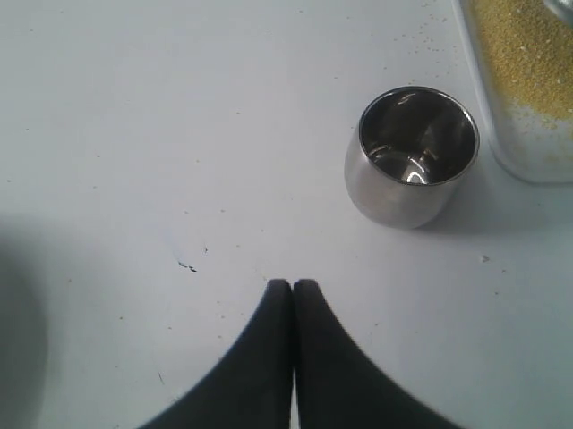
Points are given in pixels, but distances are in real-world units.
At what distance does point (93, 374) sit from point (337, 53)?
0.984 ft

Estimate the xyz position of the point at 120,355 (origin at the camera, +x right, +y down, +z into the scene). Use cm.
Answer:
(-10.2, 9.9, 27.4)

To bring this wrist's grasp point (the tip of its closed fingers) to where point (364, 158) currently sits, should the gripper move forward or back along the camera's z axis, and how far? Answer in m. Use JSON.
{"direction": "forward", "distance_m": 0.130}

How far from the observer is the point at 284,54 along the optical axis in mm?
379

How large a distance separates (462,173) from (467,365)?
119mm

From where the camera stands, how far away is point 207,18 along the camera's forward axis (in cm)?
39.8

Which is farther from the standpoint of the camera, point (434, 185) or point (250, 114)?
point (250, 114)

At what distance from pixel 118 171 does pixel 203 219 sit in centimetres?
7.8

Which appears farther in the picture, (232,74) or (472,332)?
(232,74)

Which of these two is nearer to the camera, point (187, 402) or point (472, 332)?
point (187, 402)

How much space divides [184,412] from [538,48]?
1.351ft

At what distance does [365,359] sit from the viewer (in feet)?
0.259

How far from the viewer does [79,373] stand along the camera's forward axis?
0.885 ft

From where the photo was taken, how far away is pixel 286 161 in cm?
33.3

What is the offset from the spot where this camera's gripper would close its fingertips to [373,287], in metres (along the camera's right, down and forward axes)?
(0.057, 0.029, 0.170)

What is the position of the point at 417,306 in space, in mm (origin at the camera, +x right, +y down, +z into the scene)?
(85, 72, 284)

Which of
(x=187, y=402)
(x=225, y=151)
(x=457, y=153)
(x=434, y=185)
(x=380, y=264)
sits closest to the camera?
(x=187, y=402)

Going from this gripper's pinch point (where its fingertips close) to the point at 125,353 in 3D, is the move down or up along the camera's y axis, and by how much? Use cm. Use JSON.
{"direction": "down", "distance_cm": 6.6}

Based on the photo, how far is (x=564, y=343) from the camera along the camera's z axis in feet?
0.895

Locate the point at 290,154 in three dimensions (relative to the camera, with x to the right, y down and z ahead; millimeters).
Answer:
(4, -31, 336)

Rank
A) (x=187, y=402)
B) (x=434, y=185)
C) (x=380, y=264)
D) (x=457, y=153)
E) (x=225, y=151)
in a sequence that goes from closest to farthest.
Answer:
(x=187, y=402) < (x=434, y=185) < (x=457, y=153) < (x=380, y=264) < (x=225, y=151)

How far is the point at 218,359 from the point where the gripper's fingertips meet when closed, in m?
0.173

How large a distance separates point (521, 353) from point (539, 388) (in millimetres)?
21

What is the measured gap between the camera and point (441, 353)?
0.890 ft

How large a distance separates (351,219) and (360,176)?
0.180 feet

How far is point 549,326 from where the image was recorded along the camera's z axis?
0.911ft

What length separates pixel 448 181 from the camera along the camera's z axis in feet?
0.783
